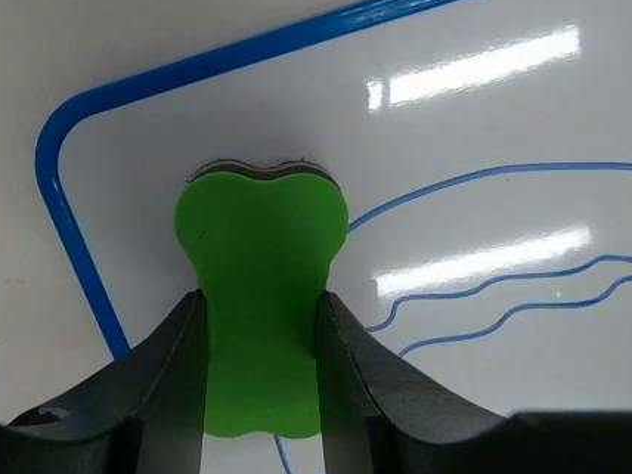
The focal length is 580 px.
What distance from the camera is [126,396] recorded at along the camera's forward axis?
0.08 m

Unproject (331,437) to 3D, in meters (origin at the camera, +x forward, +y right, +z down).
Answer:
(0.106, 0.003, 0.037)

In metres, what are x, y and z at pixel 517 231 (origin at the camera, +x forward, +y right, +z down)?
(0.159, 0.054, -0.002)

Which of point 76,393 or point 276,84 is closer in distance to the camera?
point 76,393

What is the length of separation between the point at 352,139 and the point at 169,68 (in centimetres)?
5.0

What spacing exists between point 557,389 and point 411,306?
0.05 meters

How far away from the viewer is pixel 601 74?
148 mm

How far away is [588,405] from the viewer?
0.18 meters

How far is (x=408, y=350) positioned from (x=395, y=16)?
0.299ft

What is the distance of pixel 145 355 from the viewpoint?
98mm

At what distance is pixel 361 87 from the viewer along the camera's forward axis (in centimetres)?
14.8

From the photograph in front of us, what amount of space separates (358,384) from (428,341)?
0.285ft

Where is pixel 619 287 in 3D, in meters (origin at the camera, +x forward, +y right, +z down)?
(0.165, 0.083, 0.014)

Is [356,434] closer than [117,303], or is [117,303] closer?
[356,434]

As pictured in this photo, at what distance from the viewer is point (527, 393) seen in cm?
17.5

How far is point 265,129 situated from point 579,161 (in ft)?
0.27

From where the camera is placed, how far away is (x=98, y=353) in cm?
17.0

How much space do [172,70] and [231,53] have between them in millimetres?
16

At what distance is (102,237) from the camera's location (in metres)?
0.16

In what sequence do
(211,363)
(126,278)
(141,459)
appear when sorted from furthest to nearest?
1. (126,278)
2. (211,363)
3. (141,459)

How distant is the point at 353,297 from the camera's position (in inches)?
6.49

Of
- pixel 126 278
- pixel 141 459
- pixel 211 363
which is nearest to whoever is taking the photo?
pixel 141 459

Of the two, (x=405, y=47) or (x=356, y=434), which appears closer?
(x=356, y=434)
